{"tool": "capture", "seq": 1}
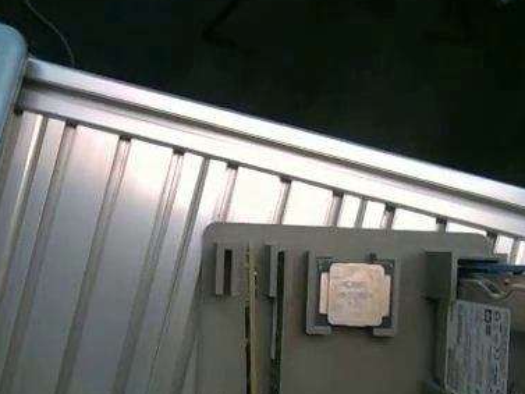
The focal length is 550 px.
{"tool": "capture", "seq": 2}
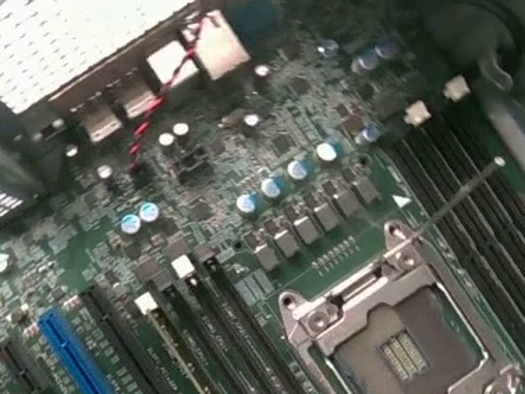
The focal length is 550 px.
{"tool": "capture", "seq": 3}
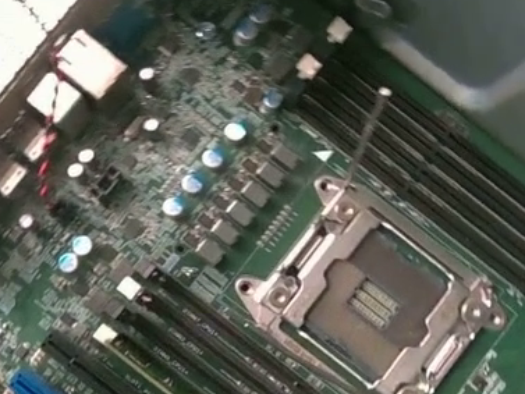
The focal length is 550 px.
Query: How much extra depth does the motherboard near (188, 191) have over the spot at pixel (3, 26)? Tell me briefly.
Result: Looks like 2.1 in.
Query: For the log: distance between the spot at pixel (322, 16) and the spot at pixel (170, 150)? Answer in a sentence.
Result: They're about 3.5 in apart.
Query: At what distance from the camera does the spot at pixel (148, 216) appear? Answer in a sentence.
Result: It's roughly 9.1 in from the lens.
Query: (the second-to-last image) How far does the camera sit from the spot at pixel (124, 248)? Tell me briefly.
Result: Approximately 9.1 in.
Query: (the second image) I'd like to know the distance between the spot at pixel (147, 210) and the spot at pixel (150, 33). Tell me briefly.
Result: Close to 2.7 in.
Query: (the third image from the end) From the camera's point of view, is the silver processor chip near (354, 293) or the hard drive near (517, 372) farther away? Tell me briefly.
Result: The silver processor chip, by depth.
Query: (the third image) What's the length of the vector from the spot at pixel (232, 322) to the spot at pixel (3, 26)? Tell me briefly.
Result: Roughly 5.5 in in a straight line.
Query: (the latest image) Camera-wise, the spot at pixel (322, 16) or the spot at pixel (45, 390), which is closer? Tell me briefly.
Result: the spot at pixel (45, 390)
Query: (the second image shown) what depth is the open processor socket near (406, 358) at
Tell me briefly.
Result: About 9.3 in from the camera.
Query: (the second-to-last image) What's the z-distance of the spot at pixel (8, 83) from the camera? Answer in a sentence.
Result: I'd say 6.9 in.
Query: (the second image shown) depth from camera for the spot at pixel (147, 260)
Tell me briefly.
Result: Roughly 8.8 in.
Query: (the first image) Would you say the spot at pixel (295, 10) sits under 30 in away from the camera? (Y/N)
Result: N
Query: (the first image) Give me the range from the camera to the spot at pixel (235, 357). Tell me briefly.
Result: Roughly 14.9 in.
